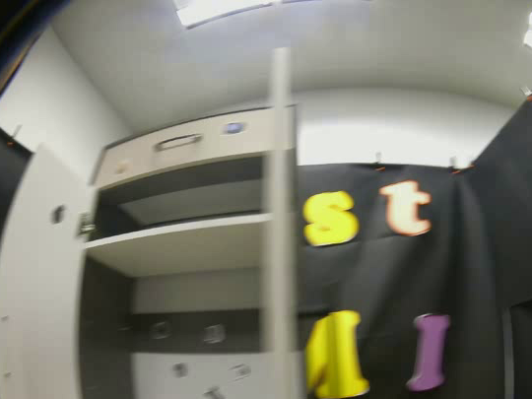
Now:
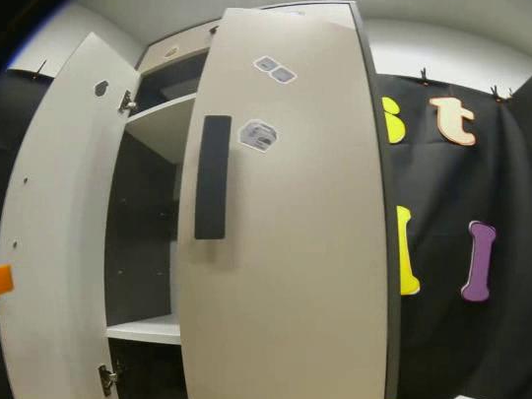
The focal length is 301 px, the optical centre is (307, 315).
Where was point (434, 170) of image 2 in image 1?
[384, 268]
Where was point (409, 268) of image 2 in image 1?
[355, 371]
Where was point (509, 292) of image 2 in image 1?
[462, 376]
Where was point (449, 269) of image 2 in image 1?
[397, 366]
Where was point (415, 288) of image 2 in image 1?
[362, 389]
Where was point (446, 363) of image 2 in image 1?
out of view
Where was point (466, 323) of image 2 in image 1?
out of view
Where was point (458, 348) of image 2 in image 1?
out of view
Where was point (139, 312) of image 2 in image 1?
out of view
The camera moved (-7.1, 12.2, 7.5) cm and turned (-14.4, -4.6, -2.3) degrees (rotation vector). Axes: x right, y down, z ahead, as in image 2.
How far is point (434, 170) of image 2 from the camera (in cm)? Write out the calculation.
Match in image 1: (384, 268)
Lens distortion: too large to triangulate
Depth ≈ 71.4 cm
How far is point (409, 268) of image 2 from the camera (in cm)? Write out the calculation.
Match in image 1: (355, 371)
Lens distortion: too large to triangulate
Depth ≈ 78.5 cm
